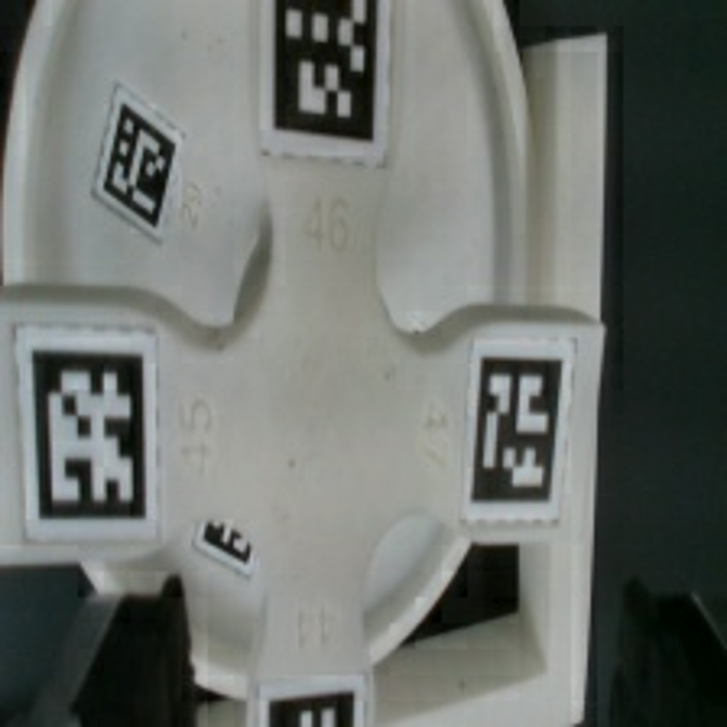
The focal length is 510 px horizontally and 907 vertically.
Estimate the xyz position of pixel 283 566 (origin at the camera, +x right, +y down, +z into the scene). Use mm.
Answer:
(-18, 26, 111)

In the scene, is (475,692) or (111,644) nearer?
(111,644)

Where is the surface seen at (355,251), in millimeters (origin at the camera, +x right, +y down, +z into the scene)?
(-3, -12, 105)

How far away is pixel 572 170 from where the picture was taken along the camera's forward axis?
0.656 ft

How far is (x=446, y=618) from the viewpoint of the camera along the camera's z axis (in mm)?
251

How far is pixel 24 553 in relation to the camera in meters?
0.100

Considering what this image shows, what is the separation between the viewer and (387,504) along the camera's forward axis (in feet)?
0.374

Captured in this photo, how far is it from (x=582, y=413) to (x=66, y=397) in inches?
4.35

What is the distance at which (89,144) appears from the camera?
0.190 metres

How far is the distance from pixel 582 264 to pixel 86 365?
17.8 centimetres

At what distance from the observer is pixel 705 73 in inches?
9.28

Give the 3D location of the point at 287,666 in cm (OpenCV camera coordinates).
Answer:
(-1.8, 3.9, 11.5)

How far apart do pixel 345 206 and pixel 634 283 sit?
7.54 inches

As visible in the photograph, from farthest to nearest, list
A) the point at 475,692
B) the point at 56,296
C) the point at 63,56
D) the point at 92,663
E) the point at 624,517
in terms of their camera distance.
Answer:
the point at 624,517
the point at 475,692
the point at 63,56
the point at 56,296
the point at 92,663

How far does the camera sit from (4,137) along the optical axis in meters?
0.187

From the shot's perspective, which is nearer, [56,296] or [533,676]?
[56,296]

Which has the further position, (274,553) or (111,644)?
(274,553)

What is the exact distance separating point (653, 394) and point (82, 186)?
0.851 feet

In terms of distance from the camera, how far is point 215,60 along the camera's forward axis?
0.195m

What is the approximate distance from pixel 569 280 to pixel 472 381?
0.365 feet

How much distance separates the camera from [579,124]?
0.648ft

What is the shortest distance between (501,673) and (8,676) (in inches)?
8.44

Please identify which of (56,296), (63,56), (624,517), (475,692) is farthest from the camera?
(624,517)
